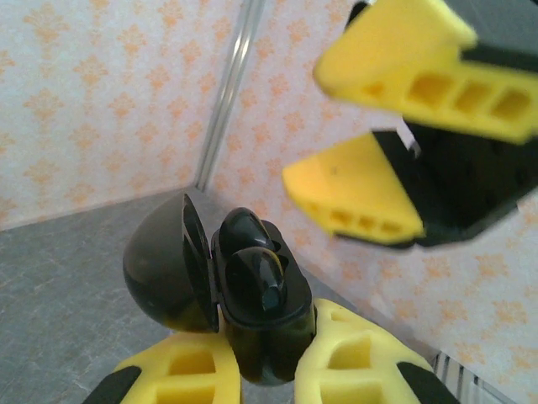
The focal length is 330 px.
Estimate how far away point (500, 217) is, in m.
0.135
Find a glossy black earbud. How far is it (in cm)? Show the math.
Position in the image: (244, 231)
Edge pixels: (218, 235), (265, 228)
Size in the image = √((265 − 218)² + (235 − 228)²) = 48 px
Physical size ≈ 1.2 cm
Distance = focal length × physical size / size in the image = 330 × 1.2 / 48 = 8.2 cm
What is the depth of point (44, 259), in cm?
55.1
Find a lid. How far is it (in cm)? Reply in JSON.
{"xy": [166, 258], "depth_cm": 6.3}
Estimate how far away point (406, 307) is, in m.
0.726
